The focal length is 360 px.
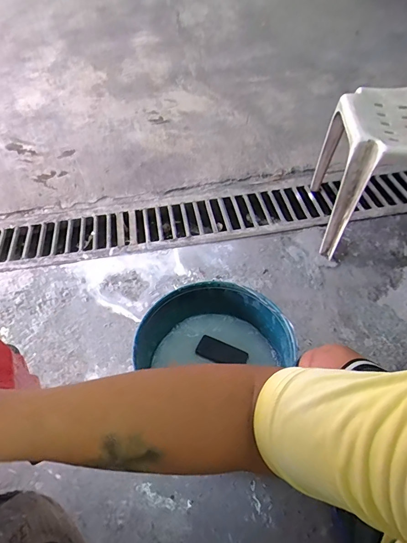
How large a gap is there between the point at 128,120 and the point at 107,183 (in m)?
0.479

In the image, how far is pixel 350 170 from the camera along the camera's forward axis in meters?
1.069

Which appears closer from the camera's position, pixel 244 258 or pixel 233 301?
pixel 233 301

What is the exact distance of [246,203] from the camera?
4.811ft

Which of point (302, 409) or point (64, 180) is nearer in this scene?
point (302, 409)

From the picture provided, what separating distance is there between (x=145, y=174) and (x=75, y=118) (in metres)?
0.596

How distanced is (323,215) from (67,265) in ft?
3.170

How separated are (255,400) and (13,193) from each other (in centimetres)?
151.6

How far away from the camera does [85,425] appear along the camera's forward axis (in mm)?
281

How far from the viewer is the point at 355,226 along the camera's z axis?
4.338ft

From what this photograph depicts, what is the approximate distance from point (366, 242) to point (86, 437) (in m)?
1.243

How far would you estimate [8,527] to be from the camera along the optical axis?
0.427m

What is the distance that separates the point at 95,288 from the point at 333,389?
3.306 ft

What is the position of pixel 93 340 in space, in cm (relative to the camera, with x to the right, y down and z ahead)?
(-32.3, 20.3, 105.7)

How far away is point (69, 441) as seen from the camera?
0.915 feet

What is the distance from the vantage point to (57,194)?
4.913 ft

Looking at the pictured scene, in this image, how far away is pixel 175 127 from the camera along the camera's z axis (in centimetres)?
175.2

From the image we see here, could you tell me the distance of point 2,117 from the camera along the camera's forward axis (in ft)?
6.052

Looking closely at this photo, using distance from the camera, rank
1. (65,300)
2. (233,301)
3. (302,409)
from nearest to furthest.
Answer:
(302,409), (233,301), (65,300)

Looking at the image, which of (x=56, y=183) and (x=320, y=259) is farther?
(x=56, y=183)

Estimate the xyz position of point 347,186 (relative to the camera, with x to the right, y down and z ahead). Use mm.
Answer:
(438, -257, 1089)

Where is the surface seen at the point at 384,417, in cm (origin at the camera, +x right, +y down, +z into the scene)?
(11.9, 9.6, 23.6)

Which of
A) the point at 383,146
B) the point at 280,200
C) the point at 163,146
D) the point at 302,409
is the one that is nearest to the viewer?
the point at 302,409
